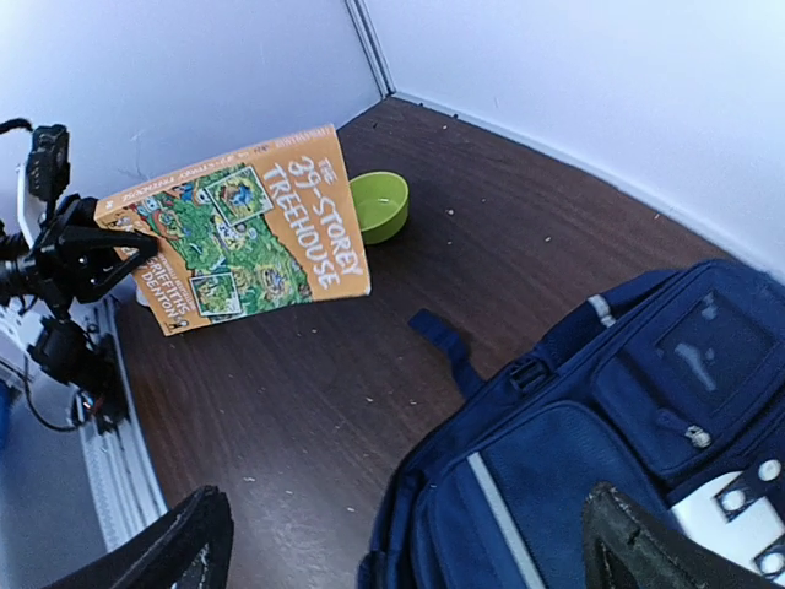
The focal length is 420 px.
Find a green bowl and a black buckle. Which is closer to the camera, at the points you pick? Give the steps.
Green bowl: pixel (380, 193), depth: about 57.4 cm
Black buckle: pixel (530, 373), depth: about 35.3 cm
Comparison: 35.3 < 57.4
Closer to the camera: black buckle
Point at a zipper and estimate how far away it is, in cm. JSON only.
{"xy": [669, 420], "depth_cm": 25.6}
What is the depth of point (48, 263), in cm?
24.1
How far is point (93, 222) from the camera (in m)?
0.272
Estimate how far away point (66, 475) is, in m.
0.471
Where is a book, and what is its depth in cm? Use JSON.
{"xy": [254, 226], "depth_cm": 29.7}
